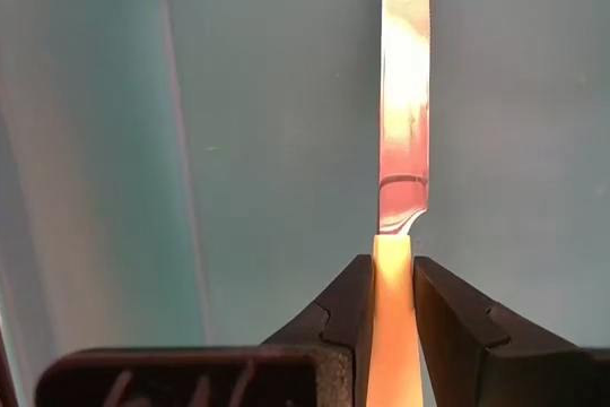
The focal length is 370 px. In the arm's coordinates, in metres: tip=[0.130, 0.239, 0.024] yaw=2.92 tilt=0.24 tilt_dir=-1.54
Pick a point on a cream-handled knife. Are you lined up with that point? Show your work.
Cream-handled knife: at (400, 181)
Spot straight below the gripper: (394, 270)
Gap right in the image ≈ 0.001 m
Gap up in the image ≈ 0.026 m
Image right, in the arm's axes = (cos(yaw), sin(yaw)) = (cos(2.92), sin(2.92)) = (-0.976, 0.220)
Image up, in the arm's axes = (-sin(yaw), cos(yaw)) = (-0.220, -0.976)
Move = gap right × image right + gap up × image up = 0.001 × (-0.976, 0.220) + 0.026 × (-0.220, -0.976) = (-0.007, -0.025) m
New position = tip + move = (0.130, 0.239) + (-0.007, -0.025) = (0.123, 0.214) m
Distance to move = √((-0.007)² + (-0.025)²) = 0.026 m
Lined up (within 0.02 m)? 0.026 ≥ 0.02, so no
